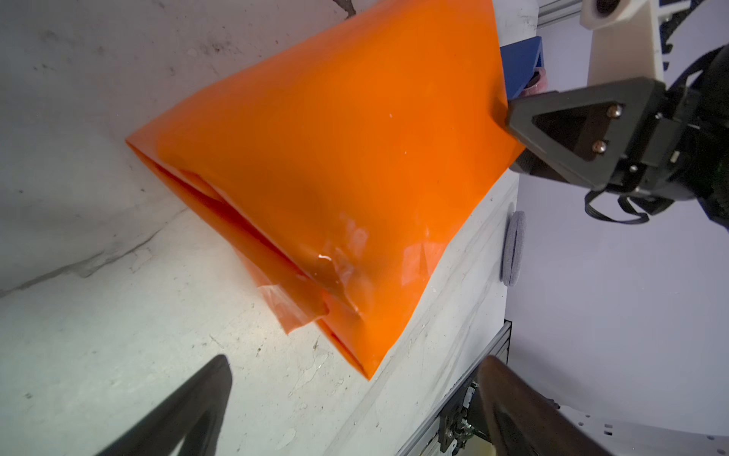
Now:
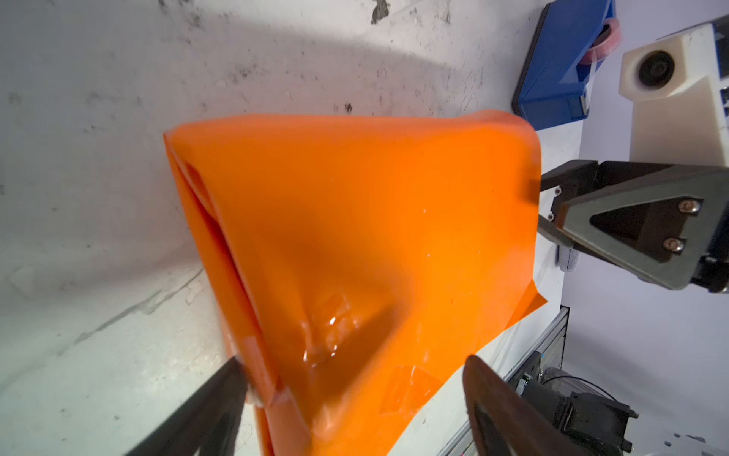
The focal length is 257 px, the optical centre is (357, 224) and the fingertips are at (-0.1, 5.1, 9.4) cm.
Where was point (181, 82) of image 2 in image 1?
[150, 42]
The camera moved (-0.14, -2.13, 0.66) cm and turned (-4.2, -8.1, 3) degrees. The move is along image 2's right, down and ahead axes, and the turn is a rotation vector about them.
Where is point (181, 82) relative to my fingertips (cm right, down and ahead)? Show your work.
In image 1: (150, 42)
Lens distortion: small, but non-square pixels can throw off triangulation
Depth by eye ≈ 11.7 cm
Right of the camera ≈ -8.0 cm
Down from the camera ≈ -6.1 cm
Offset = (right, down, depth) − fingertips = (-8.0, -6.1, 11.7) − (-0.1, 5.1, 9.4) = (-7.9, -11.2, 2.3) cm
Between the fingers? no
